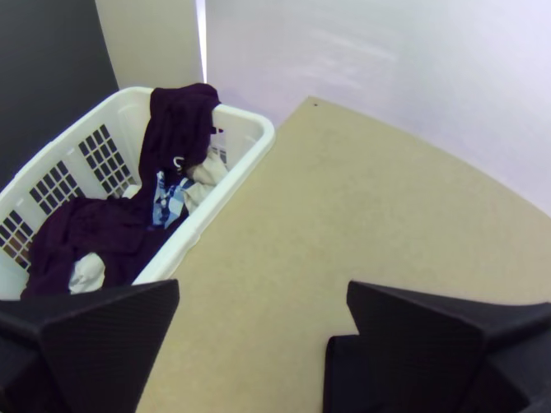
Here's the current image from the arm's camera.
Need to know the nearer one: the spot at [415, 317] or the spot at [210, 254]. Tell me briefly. The spot at [415, 317] is closer.
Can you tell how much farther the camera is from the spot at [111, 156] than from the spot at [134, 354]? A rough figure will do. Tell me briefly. About 506 mm further away.
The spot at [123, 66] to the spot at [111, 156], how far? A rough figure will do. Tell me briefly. ~640 mm
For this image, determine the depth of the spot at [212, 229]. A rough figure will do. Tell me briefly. About 328 mm.
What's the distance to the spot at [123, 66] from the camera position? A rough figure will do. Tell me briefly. Estimated at 942 mm.
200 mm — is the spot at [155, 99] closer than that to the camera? No
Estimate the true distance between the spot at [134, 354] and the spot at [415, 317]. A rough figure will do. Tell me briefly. It comes to 80 mm.
